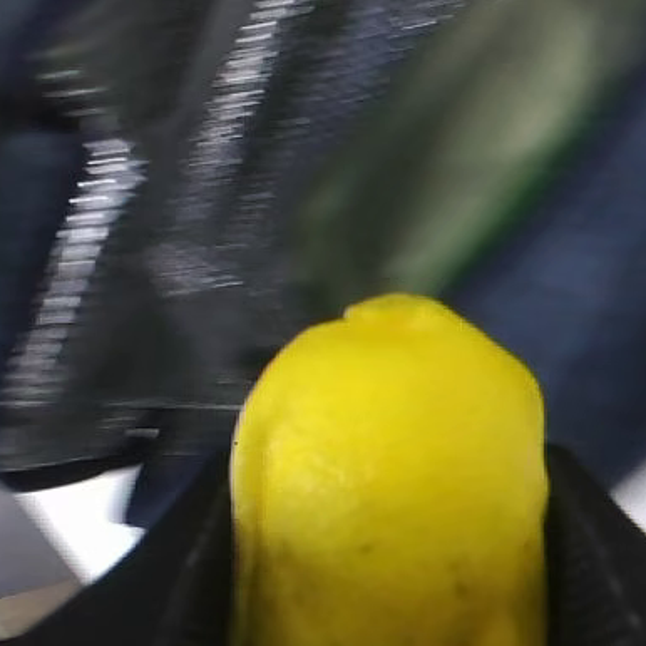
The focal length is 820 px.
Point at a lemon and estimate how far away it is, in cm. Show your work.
Location: (387, 471)
Opposite edges: (236, 526), (541, 529)
Size in pixels = √((541 - 236)² + (529 - 526)²) = 305 px
Physical size ≈ 3.6 cm
Depth = focal length · physical size / size in pixels = 820 · 3.6 / 305 = 9.7 cm
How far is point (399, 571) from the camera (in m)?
0.088
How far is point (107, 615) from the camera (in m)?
0.076
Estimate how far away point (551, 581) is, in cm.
9.8
